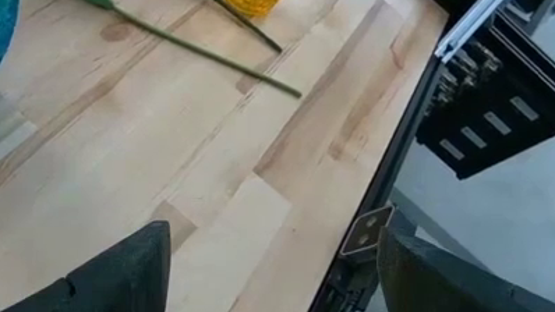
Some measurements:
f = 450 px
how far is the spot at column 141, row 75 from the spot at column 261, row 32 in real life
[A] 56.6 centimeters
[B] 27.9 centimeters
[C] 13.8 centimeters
[C]

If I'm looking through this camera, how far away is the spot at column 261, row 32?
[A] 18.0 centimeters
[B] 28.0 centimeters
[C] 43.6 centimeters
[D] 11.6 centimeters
[C]

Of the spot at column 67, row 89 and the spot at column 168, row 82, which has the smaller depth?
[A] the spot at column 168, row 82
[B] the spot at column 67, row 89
[B]

